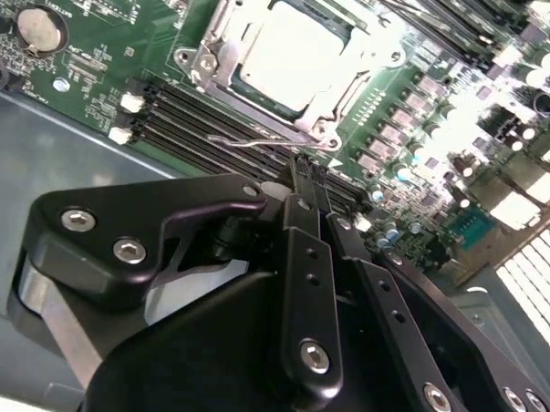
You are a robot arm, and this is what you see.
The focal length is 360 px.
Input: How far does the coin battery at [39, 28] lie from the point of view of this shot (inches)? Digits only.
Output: 6.8
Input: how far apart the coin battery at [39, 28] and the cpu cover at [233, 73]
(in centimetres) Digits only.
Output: 9.6
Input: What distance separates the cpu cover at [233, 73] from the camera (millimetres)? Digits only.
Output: 184
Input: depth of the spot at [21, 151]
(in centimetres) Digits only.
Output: 20.6
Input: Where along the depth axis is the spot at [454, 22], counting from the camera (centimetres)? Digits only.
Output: 17.1
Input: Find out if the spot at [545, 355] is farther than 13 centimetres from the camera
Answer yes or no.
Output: Yes
